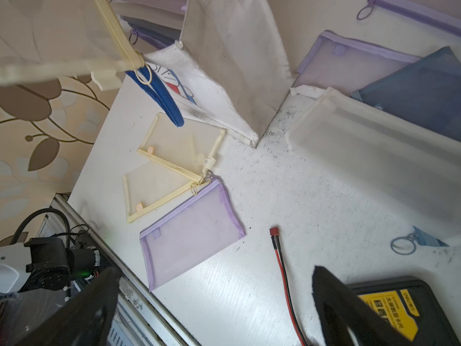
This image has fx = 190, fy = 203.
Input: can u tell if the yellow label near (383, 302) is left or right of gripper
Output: Right.
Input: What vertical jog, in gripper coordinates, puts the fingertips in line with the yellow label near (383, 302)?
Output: 14.2 cm down.
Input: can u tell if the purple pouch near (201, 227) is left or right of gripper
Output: Left.
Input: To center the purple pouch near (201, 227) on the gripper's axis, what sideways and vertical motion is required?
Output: 2.0 cm left, 17.8 cm down.
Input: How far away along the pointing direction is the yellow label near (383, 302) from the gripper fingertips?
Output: About 7.7 cm.
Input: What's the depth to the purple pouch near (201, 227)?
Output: About 38.2 cm.
